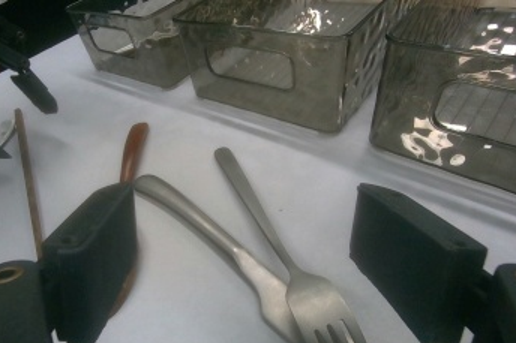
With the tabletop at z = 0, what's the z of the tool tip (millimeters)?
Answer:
~84 mm
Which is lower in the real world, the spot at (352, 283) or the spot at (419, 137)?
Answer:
The spot at (352, 283)
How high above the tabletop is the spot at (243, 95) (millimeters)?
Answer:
~17 mm
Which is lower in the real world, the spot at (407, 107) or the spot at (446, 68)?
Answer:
The spot at (407, 107)
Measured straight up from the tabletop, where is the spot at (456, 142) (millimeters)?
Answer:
~26 mm
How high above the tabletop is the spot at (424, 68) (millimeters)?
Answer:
~69 mm
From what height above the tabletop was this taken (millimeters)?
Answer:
~169 mm
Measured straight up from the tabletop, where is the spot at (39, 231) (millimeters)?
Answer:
~0 mm
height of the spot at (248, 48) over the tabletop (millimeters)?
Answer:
~62 mm
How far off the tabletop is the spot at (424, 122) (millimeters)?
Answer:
~34 mm
